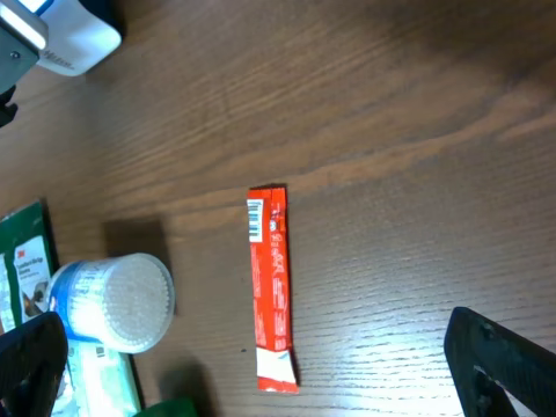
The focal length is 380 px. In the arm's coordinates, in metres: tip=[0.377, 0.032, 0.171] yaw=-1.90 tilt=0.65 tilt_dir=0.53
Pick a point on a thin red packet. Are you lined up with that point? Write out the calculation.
Thin red packet: at (266, 200)
Where the gripper would land if lowered straight down: (384, 254)
Gap right in the image ~ -0.086 m
Gap up in the image ~ 0.034 m
Image right, in the arm's axes = (cos(yaw), sin(yaw)) = (cos(-1.90), sin(-1.90)) = (-0.323, -0.946)
Image up, in the arm's axes = (-sin(yaw), cos(yaw)) = (0.946, -0.323)
Move = gap right * image right + gap up * image up = -0.086 * (-0.323, -0.946) + 0.034 * (0.946, -0.323) = (0.060, 0.070) m
Target = tip + move = (0.377, 0.032) + (0.060, 0.070) = (0.437, 0.102) m
Length of the move = sqrt(0.060**2 + 0.070**2) = 0.092 m
Lined up (within 0.02 m)? 0.092 >= 0.02, so no
